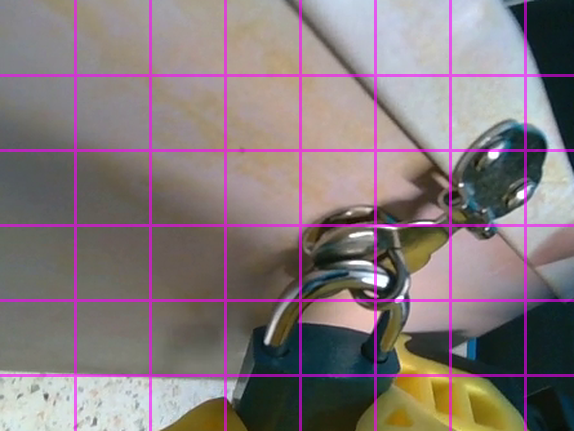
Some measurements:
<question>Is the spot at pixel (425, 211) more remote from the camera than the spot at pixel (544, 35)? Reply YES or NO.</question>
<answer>NO</answer>
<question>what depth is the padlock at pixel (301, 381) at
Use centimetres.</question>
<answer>about 7.5 centimeters</answer>
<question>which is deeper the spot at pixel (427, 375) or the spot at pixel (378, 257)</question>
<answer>the spot at pixel (427, 375)</answer>
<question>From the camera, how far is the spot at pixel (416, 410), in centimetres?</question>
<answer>about 7.9 centimeters</answer>
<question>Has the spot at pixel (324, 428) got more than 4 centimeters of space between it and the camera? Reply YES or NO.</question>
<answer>YES</answer>
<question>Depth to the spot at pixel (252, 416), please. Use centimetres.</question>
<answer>about 7.9 centimeters</answer>
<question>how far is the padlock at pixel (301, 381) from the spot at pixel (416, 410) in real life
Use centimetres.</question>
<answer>about 2.0 centimeters</answer>
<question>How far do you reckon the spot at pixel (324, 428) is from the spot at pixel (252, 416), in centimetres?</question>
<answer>about 1.2 centimeters</answer>
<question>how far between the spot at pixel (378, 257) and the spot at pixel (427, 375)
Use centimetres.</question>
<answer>about 6.0 centimeters</answer>
